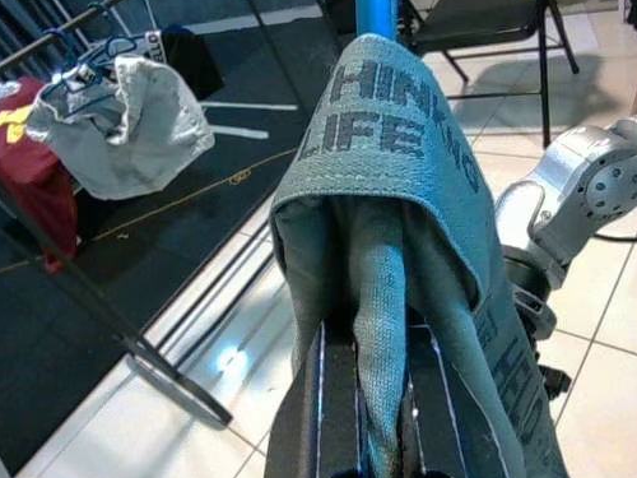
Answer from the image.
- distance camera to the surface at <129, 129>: 105.6 centimeters
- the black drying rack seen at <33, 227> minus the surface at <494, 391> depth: 92.2 centimeters
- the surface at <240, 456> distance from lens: 120.9 centimeters
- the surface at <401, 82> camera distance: 10.4 centimeters
